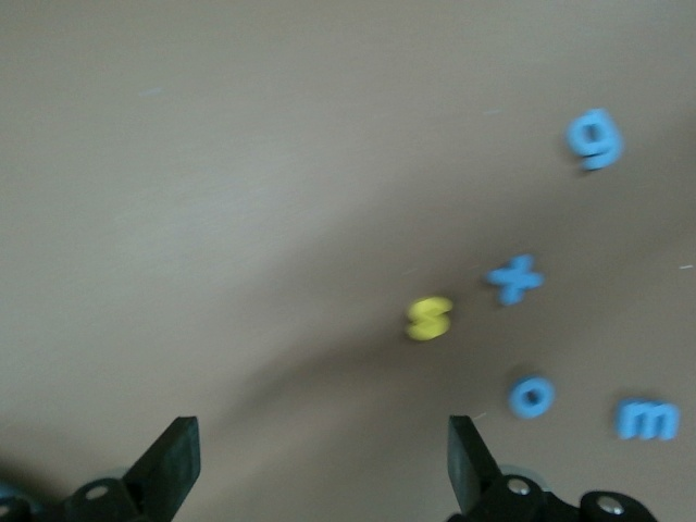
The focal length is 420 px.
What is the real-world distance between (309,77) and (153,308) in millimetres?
162

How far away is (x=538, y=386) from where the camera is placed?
0.263m

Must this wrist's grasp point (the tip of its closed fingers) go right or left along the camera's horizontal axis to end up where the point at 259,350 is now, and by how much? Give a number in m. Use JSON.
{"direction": "left", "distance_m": 0.045}

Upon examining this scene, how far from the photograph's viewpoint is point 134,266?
9.61 inches

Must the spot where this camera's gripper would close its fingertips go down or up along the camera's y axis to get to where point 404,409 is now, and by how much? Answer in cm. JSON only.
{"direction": "down", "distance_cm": 2.8}

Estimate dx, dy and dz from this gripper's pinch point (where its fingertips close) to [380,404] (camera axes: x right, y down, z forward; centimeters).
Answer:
(2.8, 2.4, 9.8)

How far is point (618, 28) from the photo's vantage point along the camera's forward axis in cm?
25.3

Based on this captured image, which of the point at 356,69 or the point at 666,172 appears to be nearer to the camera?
the point at 356,69

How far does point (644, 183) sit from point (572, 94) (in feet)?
0.239

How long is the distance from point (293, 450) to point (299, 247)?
126mm

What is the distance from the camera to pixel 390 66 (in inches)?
9.62

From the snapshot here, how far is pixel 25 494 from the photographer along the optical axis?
0.813 ft

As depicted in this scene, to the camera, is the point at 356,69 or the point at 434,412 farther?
the point at 434,412

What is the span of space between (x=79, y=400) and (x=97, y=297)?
0.064m

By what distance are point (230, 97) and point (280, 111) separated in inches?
1.15

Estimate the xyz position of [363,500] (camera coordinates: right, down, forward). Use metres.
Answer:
(0.008, 0.150, 0.267)

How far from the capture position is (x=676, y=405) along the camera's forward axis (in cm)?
27.7

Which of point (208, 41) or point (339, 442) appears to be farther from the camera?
point (339, 442)

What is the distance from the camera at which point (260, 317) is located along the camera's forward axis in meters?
0.252

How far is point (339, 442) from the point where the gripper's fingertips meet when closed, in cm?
10.9

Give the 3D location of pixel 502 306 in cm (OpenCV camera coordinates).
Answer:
(9.5, 2.5, 26.3)

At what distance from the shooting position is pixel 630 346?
271 millimetres

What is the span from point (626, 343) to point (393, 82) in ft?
0.728

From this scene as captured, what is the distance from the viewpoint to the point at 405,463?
10.52 inches

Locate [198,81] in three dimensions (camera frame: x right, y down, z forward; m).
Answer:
(-0.087, -0.105, 0.237)
